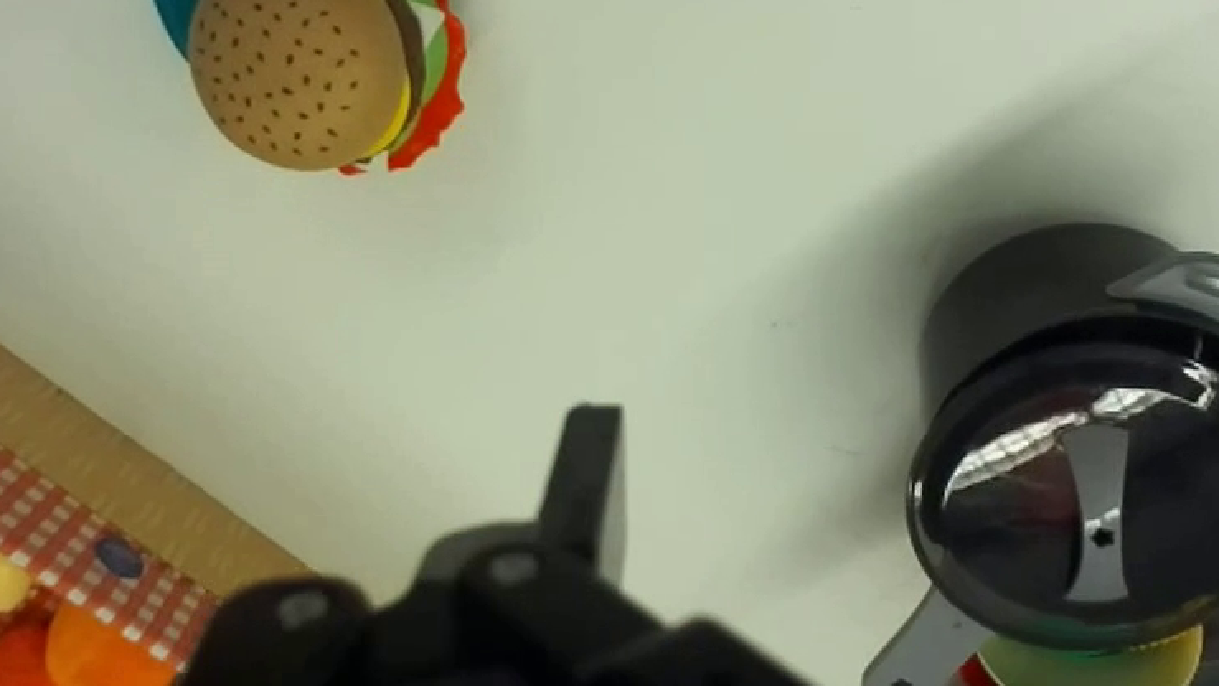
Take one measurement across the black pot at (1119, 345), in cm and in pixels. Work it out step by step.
Real size ~ 14.1 cm
Opposite edges: (1066, 648), (1134, 232)
Size in pixels = sqrt((1134 - 1066)**2 + (648 - 232)**2) = 422 px
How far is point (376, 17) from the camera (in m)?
0.350
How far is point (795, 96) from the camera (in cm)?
41.7
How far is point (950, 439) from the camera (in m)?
0.373
